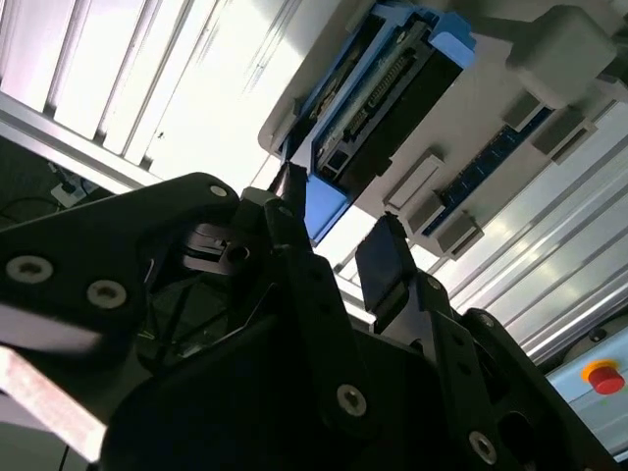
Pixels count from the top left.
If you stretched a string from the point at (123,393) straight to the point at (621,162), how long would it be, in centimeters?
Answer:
Roughly 40.5 centimeters
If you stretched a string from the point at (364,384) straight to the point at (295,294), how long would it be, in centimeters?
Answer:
Roughly 2.2 centimeters
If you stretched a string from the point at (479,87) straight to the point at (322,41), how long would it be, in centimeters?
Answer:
Roughly 12.1 centimeters
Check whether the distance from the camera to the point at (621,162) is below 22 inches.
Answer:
Yes
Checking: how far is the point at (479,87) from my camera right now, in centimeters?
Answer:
Roughly 28.7 centimeters
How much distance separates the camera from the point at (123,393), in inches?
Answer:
Roughly 2.4 inches
